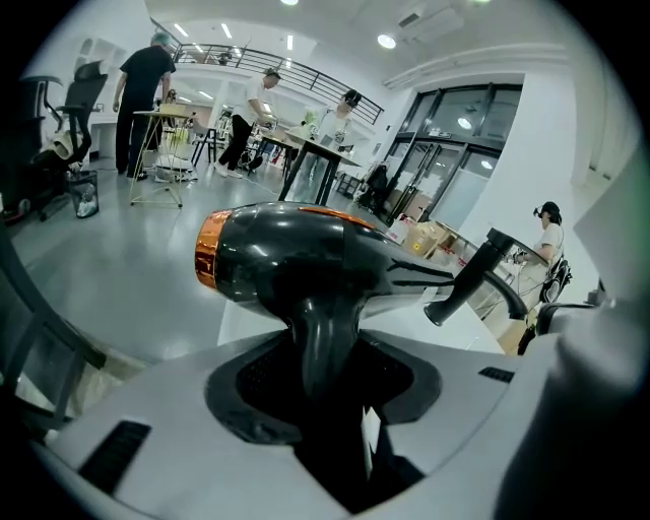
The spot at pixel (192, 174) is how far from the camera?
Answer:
1.36 meters.
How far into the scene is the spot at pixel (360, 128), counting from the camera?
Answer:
4.36 meters.
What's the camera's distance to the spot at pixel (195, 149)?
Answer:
1.84 meters.
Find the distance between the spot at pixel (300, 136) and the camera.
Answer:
1.04 meters.
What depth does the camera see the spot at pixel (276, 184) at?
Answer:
2.55 meters.
